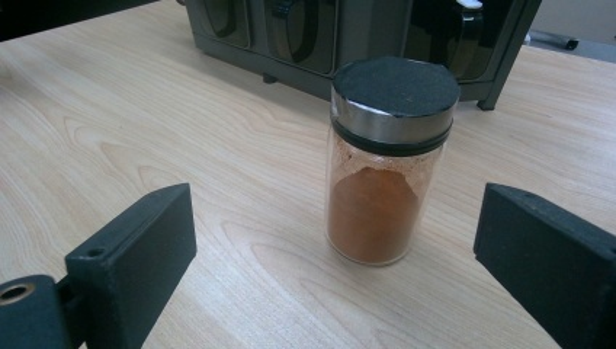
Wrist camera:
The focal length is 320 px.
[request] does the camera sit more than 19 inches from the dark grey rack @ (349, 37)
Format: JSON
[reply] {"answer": false}
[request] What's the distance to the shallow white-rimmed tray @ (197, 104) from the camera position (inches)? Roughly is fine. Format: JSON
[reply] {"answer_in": null}
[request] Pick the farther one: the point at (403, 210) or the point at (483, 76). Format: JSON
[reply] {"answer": "point at (483, 76)"}
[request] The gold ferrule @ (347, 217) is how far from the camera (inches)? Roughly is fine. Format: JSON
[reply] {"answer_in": null}
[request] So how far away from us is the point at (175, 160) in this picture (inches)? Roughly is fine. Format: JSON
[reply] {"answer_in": 11}
